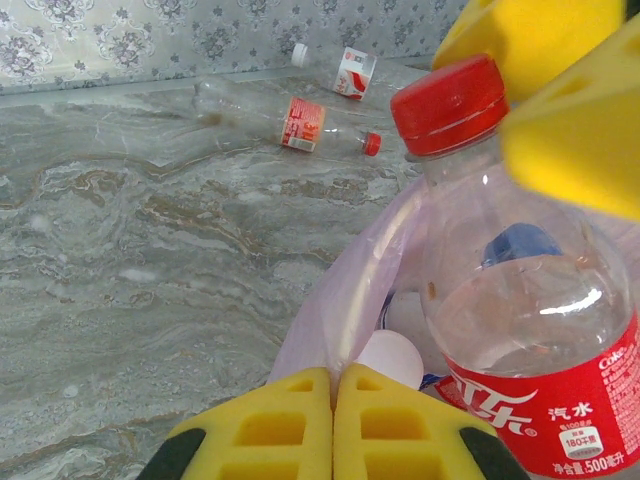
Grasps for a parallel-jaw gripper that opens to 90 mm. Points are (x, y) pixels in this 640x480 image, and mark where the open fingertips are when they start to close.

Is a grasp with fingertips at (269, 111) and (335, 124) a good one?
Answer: No

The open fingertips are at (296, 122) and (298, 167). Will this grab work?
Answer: No

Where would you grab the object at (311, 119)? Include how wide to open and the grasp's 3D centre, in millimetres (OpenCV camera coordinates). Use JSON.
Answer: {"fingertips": [[284, 109], [324, 150]], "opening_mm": 80, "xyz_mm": [-28, -144, 509]}

